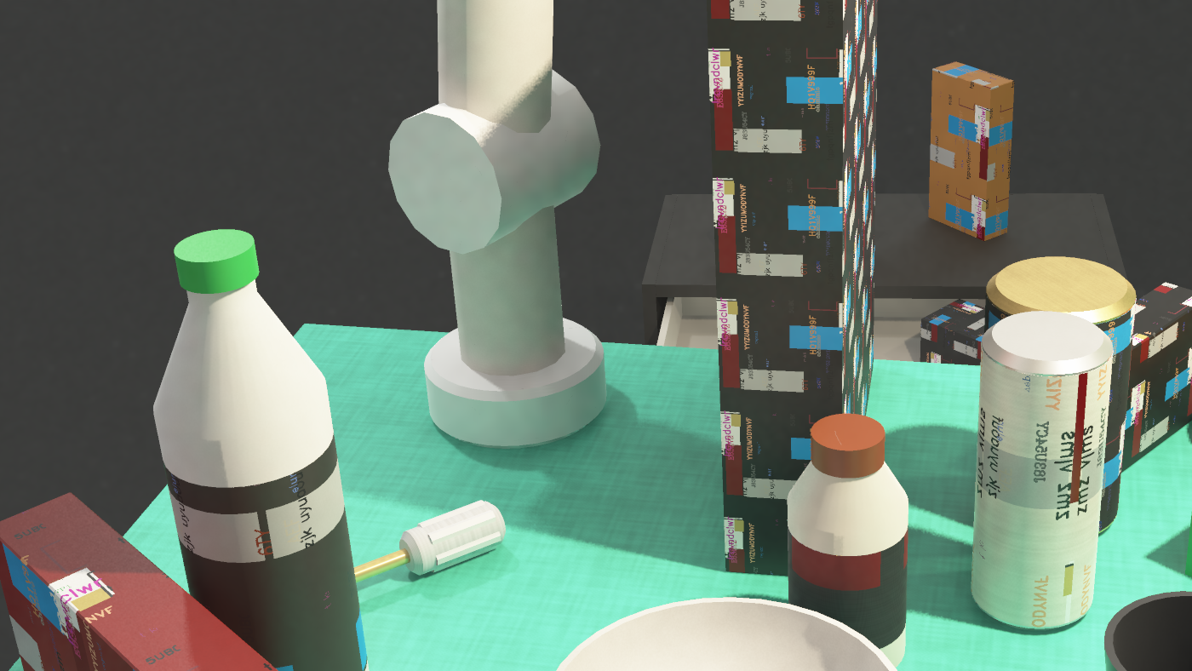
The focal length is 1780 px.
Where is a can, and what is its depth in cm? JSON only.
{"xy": [1040, 467], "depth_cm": 73.7}
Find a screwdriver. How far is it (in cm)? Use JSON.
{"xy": [443, 541], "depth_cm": 83.8}
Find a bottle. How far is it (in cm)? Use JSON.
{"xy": [851, 533], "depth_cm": 72.1}
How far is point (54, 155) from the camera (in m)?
3.975
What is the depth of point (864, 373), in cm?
92.6
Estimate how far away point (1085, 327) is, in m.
0.742
